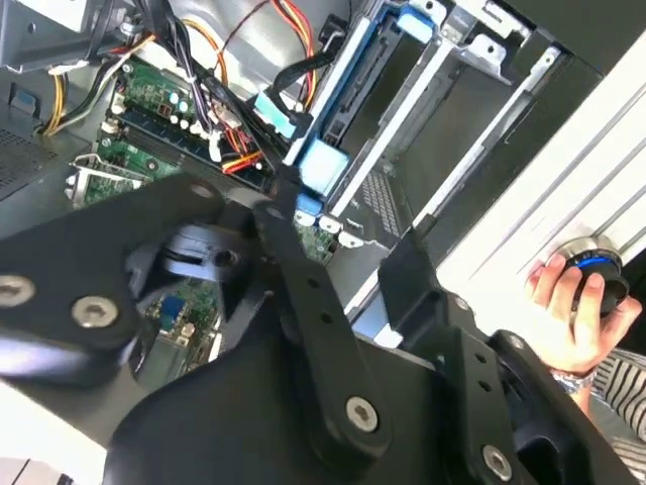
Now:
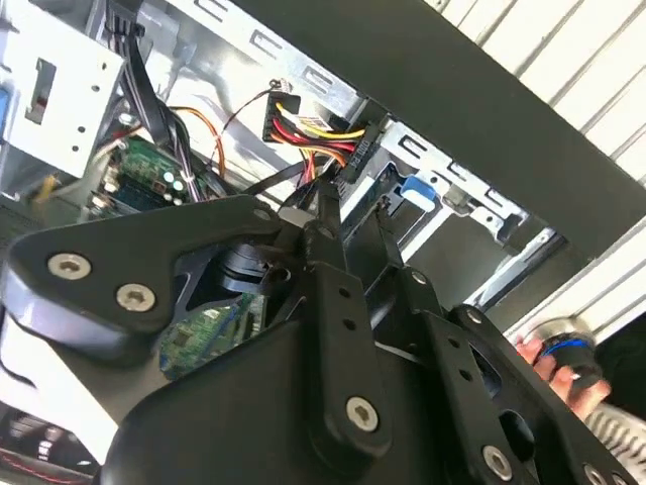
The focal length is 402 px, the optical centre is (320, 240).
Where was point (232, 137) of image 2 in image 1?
[235, 57]
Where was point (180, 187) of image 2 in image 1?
[185, 108]
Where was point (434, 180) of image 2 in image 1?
[430, 5]
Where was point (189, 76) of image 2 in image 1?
out of view
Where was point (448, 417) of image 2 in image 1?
on the gripper
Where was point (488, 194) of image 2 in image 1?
[485, 8]
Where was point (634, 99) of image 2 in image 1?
out of view
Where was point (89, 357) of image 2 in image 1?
on the gripper
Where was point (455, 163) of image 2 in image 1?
out of view
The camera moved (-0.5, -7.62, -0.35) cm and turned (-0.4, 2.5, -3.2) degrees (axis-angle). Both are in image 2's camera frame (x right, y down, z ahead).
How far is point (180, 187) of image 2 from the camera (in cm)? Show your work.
In image 1: (185, 108)
Lens distortion: small
Without the rotation = (185, 108) rotated by (0.4, -2.5, 3.2) degrees = (173, 95)
Parallax in y = 95 − 187 = -92 px
Pixels from centre = 95 − 240 = -145 px
Depth = (focal length × move down − pixels from centre × move ahead) / parallax = (402 × (-7.62) − (-145) × (-0.35)) / (-92) = (-3063.24 − 50.75) / (-92) = -3113.99 / (-92) = 33.8 cm
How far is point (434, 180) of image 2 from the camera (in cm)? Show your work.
In image 1: (430, 5)
Lens distortion: small
Without the rotation = (430, 5) rotated by (0.4, -2.5, 3.2) degrees = (425, 10)
Parallax in y = 10 − 180 = -170 px
Pixels from centre = 10 − 240 = -230 px
Depth = (focal length × move down − pixels from centre × move ahead) / parallax = (402 × (-7.62) − (-230) × (-0.35)) / (-170) = (-3063.24 − 80.5) / (-170) = -3143.74 / (-170) = 18.5 cm
